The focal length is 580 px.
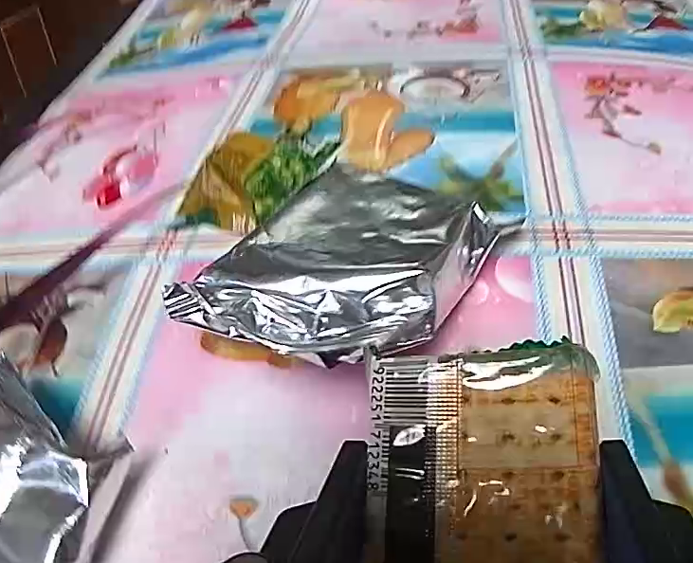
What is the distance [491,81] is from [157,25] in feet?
0.891

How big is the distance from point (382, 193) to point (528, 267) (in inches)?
2.09

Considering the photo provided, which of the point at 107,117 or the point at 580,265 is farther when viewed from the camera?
the point at 107,117

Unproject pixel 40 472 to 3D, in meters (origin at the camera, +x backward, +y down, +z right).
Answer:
(-0.132, 0.047, -0.083)

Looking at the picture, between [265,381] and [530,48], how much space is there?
23.5 centimetres

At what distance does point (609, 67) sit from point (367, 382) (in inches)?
8.74

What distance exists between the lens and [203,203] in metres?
0.213

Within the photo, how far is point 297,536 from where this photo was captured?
8.8cm

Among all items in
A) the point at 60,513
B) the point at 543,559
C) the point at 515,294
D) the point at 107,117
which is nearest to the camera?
the point at 543,559

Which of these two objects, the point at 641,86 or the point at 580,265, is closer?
the point at 580,265

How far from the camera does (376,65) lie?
0.297m

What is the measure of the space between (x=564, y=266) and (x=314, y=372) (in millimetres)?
87

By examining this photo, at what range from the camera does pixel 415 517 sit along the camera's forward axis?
103 mm

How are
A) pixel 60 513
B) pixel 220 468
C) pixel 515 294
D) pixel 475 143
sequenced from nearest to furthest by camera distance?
pixel 60 513 → pixel 220 468 → pixel 515 294 → pixel 475 143

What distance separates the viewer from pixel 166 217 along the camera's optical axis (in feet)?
0.760

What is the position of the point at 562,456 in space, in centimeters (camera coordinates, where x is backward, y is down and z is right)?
(-10.1, 3.3, 4.0)

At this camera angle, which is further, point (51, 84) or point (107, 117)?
point (51, 84)

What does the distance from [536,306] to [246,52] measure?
253 mm

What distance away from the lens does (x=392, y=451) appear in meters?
0.111

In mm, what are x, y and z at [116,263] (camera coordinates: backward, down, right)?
(-218, -7, -92)

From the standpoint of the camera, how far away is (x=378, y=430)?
0.113 meters

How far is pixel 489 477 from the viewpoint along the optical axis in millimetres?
103

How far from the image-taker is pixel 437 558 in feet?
0.322
